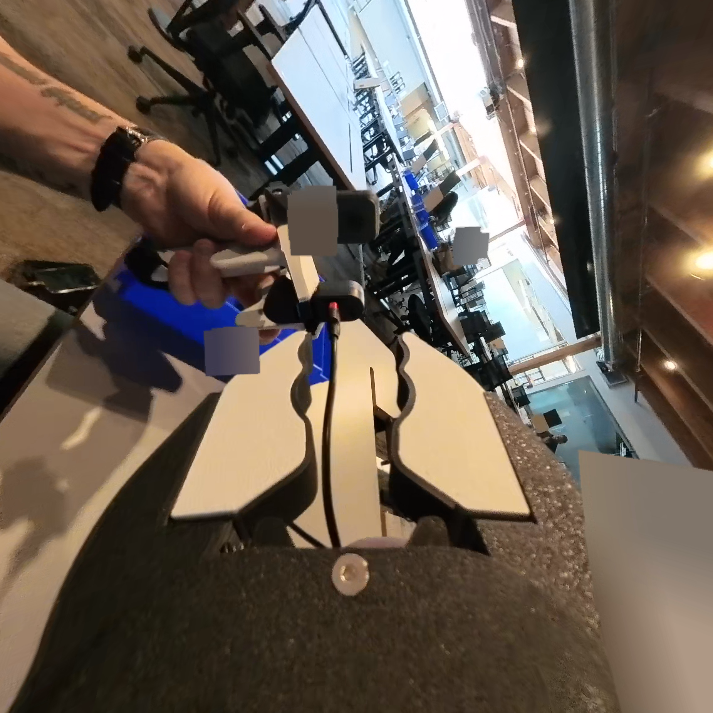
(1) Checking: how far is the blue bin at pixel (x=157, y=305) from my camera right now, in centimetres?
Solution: Estimated at 36.8cm.
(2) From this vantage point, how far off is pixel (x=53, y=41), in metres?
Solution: It's roughly 1.341m from the lens.
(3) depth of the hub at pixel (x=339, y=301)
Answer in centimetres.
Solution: Around 18.3cm.
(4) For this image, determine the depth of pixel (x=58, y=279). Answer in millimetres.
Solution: Somewhere near 986mm.
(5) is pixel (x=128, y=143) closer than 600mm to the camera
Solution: Yes
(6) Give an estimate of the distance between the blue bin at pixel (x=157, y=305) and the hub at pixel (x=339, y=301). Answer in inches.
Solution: ~11.5in
